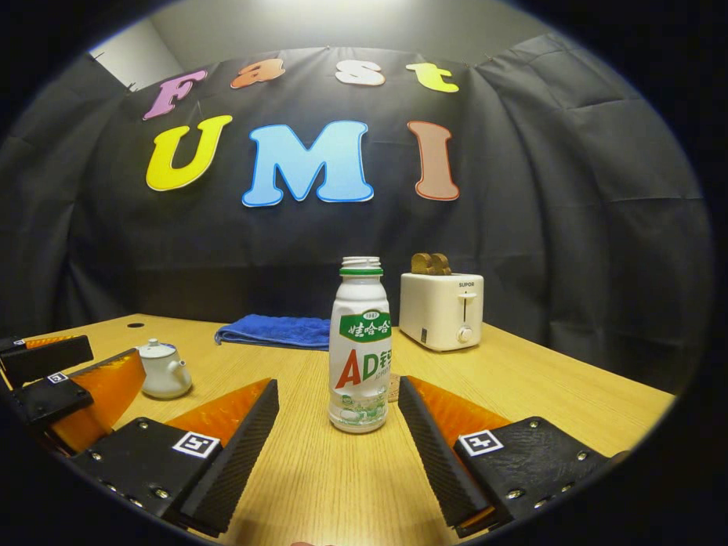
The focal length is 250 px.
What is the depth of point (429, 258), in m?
0.52
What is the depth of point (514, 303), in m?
0.62
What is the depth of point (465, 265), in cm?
65.8
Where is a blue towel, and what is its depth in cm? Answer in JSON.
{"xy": [258, 330], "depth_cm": 52.7}
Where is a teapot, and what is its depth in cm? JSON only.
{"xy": [167, 375], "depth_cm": 24.1}
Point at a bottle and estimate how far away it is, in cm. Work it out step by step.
Position in the image: (362, 320)
Edges: (330, 344), (391, 345)
Span in pixels = √((391 − 330)² + (345 − 344)²) = 61 px
Real span ≈ 5.5 cm
Depth = focal length × real span ÷ span in pixels = 250 × 5.5 ÷ 61 = 22.5 cm
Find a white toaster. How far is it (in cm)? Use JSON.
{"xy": [442, 297], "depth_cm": 43.0}
